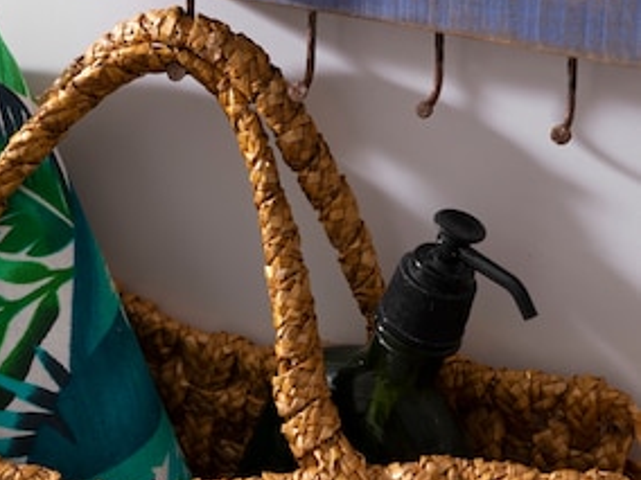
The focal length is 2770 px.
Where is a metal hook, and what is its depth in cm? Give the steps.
Pixel: (438, 80)
Edges: (425, 116), (443, 34)
Size in the image = √((443 − 425)² + (116 − 34)²) = 84 px
Physical size ≈ 3.2 cm
Distance = focal length × physical size / size in the image = 2770 × 3.2 / 84 = 105.5 cm
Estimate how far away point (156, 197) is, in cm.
117.7
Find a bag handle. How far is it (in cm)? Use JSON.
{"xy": [274, 212], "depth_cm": 105.0}
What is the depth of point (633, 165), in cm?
106.3
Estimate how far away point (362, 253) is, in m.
1.100
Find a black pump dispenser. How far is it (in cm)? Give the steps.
Pixel: (405, 354)
Edges: (292, 469), (486, 233)
Size in the image = √((486 − 292)² + (469 − 233)²) = 306 px
Physical size ≈ 11.9 cm
Distance = focal length × physical size / size in the image = 2770 × 11.9 / 306 = 107.7 cm
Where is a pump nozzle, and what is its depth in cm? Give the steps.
Pixel: (479, 262)
Edges: (438, 212), (533, 316)
Size in the image = √((533 − 438)² + (316 − 212)²) = 141 px
Physical size ≈ 5.3 cm
Distance = focal length × physical size / size in the image = 2770 × 5.3 / 141 = 104.1 cm
